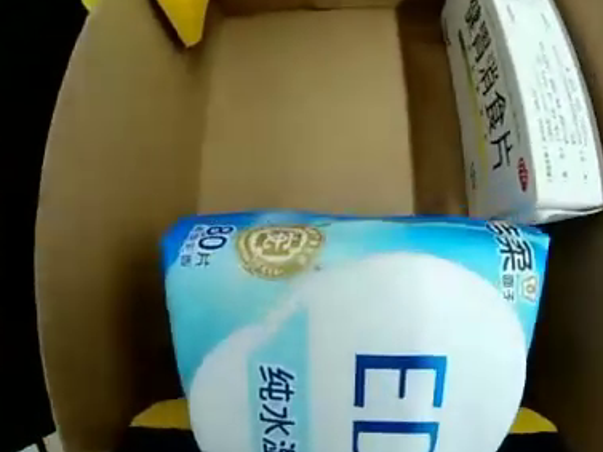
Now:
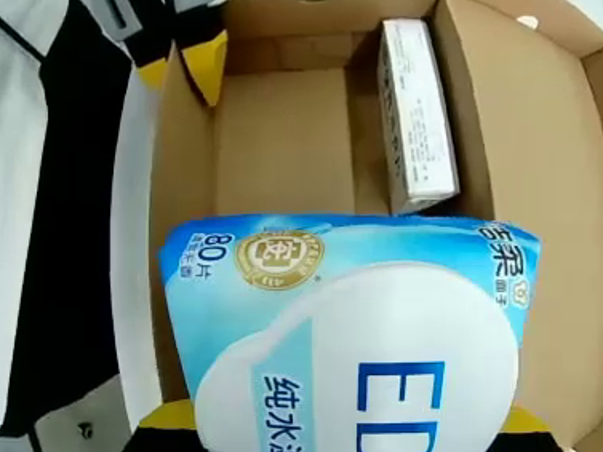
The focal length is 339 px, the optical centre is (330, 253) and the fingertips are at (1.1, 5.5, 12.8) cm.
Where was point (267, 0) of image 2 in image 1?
out of view
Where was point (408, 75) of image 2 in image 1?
[519, 8]
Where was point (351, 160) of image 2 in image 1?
[409, 137]
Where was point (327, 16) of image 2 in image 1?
out of view
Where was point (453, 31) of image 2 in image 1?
out of view
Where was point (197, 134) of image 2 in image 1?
[168, 85]
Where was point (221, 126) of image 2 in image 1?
[211, 82]
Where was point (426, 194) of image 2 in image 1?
[564, 204]
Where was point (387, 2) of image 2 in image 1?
out of view
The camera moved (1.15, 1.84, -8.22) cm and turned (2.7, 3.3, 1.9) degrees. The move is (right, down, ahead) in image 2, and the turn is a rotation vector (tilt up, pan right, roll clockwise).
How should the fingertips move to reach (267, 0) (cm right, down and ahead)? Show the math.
Match in image 1: out of view, so can't triangulate
Depth ≈ 15.3 cm
Right of the camera ≈ -3.6 cm
Down from the camera ≈ -14.7 cm
From the fingertips = (right, down, depth) − fingertips = (-3.6, -14.7, 15.3) − (1.1, 5.5, 12.8) = (-4.7, -20.2, 2.5) cm
If I closed now, would that point be between the fingertips? no
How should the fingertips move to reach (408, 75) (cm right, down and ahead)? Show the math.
Match in image 1: (519, 8)
Lens distortion: too large to triangulate
Depth ≈ 16.6 cm
Right of the camera ≈ 4.4 cm
Down from the camera ≈ -9.9 cm
From the fingertips = (right, down, depth) − fingertips = (4.4, -9.9, 16.6) − (1.1, 5.5, 12.8) = (3.3, -15.4, 3.8) cm
If I closed now, would that point be between the fingertips? no
